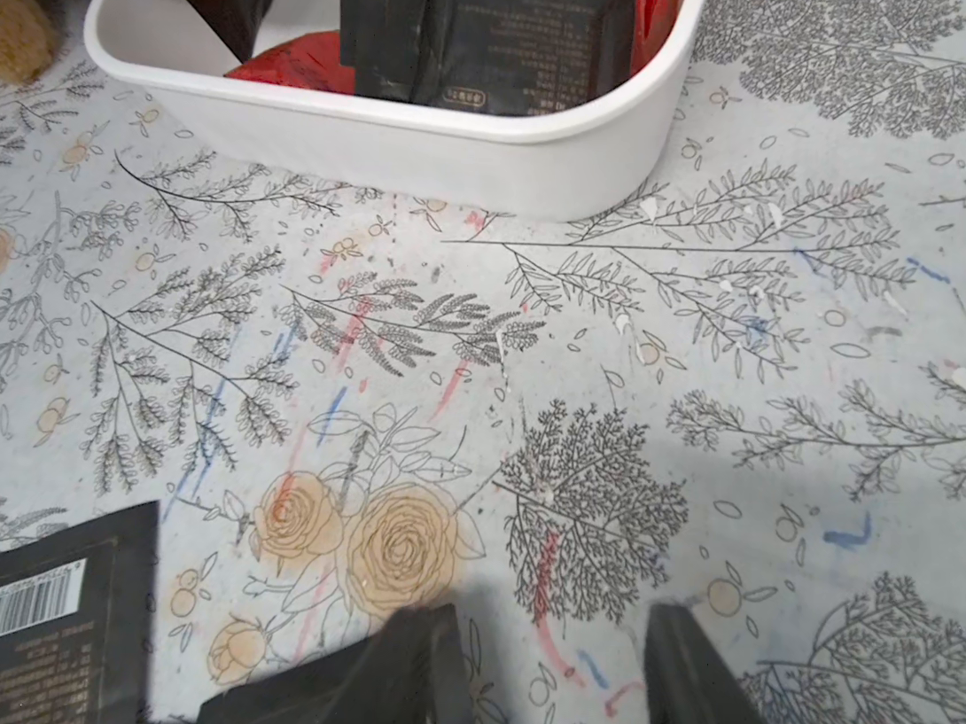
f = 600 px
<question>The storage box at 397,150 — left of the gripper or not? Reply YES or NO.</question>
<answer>YES.</answer>
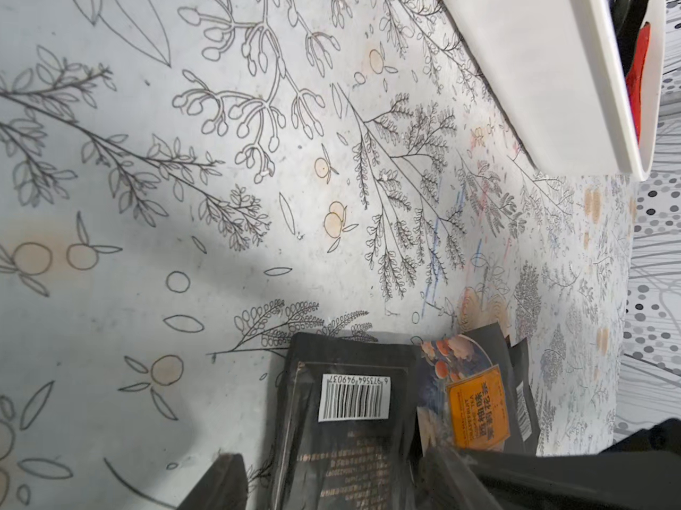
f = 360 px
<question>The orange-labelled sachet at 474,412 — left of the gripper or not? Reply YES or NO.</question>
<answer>NO.</answer>
